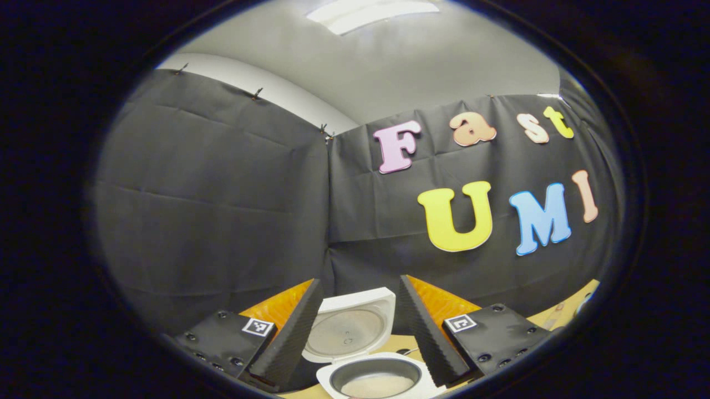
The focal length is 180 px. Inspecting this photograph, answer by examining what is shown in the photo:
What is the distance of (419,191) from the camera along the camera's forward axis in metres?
0.793

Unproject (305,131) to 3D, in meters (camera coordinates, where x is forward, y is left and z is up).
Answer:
(1.065, 0.349, 0.530)

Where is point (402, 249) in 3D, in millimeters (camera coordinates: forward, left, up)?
(745, -201, -247)

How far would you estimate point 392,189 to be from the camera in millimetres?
865

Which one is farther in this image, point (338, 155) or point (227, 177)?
point (338, 155)

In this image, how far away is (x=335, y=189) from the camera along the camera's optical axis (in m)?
1.062

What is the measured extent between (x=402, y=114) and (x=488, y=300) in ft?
4.085

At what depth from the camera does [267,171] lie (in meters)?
0.753

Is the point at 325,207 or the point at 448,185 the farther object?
the point at 325,207

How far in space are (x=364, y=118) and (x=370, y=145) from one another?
8.124ft

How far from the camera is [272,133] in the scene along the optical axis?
0.818m

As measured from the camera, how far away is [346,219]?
94.4 cm

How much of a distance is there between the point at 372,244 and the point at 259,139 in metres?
0.815

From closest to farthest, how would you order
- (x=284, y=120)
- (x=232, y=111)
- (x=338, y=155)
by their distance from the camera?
(x=232, y=111) < (x=284, y=120) < (x=338, y=155)

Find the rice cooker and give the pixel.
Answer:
[377,378]

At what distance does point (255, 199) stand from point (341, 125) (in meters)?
2.626

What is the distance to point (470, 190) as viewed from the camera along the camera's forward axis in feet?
2.182

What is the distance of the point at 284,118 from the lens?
91.2 cm
